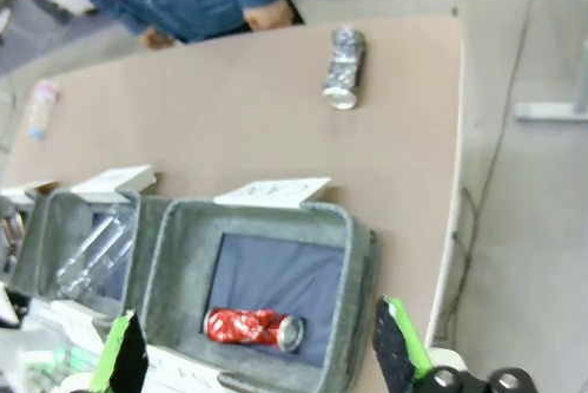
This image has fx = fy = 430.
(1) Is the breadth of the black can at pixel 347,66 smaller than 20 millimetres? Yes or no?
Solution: No
